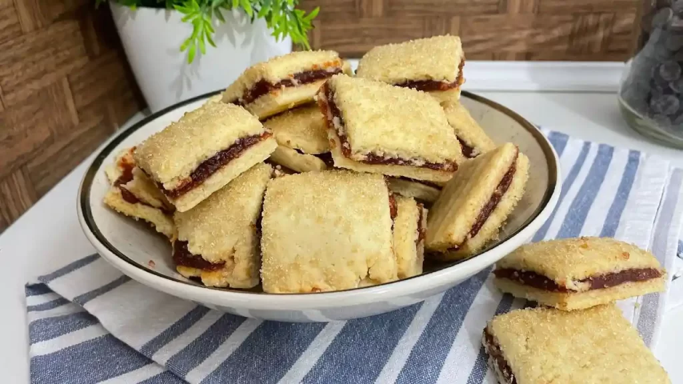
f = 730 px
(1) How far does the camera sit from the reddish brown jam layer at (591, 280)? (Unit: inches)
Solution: about 10.2 in
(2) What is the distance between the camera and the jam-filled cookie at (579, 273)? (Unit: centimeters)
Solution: about 25.7 cm
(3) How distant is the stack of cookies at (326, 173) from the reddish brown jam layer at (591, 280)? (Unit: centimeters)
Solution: about 10.4 cm
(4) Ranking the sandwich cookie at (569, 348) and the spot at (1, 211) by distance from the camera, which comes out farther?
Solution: the spot at (1, 211)
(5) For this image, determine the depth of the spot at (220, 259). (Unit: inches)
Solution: about 10.4 in
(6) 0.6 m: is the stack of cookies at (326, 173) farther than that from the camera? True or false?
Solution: false
